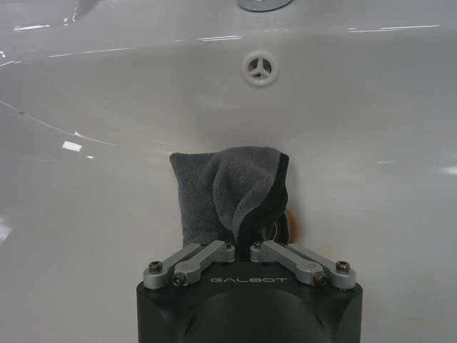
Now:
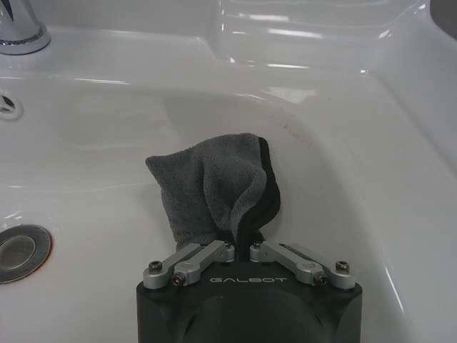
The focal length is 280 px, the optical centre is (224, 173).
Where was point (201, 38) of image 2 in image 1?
out of view
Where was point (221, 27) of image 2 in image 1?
out of view
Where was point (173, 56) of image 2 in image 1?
out of view
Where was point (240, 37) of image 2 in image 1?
out of view
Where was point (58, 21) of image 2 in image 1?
out of view
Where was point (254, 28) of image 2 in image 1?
out of view
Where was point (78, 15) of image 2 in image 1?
out of view
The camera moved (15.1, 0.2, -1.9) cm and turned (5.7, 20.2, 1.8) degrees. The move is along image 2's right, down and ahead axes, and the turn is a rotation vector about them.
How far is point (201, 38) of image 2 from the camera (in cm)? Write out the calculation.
In image 1: out of view, so can't triangulate
Depth by eye: about 29.9 cm
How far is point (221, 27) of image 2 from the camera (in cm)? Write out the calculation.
In image 1: out of view, so can't triangulate
Depth by eye: about 29.2 cm
